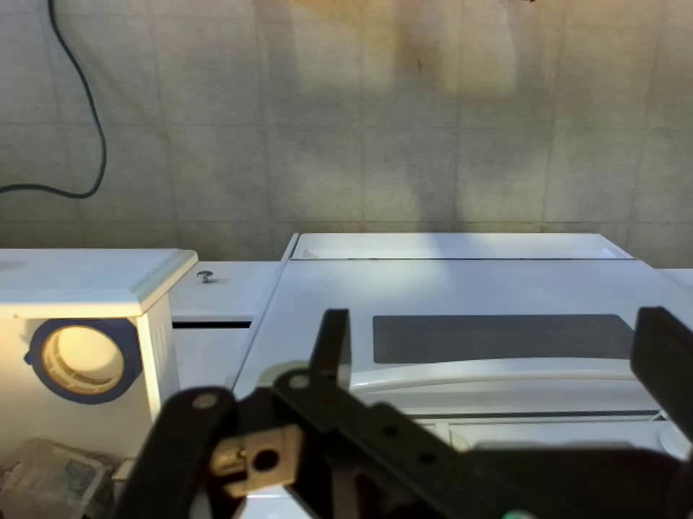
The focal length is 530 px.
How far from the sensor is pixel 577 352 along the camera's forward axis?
2.266ft

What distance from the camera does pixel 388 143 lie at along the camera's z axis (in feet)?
4.115

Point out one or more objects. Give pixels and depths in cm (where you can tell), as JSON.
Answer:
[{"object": "oven window", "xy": [501, 339]}, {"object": "open drawer", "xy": [60, 281], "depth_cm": 48.6}, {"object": "blue masking tape", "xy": [130, 357], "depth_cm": 57.5}]

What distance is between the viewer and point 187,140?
1273 mm

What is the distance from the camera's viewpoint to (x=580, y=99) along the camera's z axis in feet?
3.943

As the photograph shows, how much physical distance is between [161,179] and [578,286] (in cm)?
96.8

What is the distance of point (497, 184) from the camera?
1274 millimetres

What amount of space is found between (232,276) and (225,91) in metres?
0.437

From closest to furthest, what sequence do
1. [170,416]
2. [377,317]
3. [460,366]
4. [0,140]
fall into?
[170,416] → [460,366] → [377,317] → [0,140]

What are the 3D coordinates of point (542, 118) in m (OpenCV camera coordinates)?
(0.465, -0.335, 1.220)

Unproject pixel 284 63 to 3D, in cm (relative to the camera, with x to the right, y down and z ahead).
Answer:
(-13.6, -44.0, 120.5)

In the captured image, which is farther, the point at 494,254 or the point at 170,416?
the point at 494,254

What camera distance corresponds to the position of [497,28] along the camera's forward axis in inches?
45.72

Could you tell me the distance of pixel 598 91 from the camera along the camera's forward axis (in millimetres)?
1195

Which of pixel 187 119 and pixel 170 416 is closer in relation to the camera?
pixel 170 416

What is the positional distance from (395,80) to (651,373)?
1.153 m

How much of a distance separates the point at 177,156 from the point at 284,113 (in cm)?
27.4

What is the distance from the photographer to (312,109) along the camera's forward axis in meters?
1.236
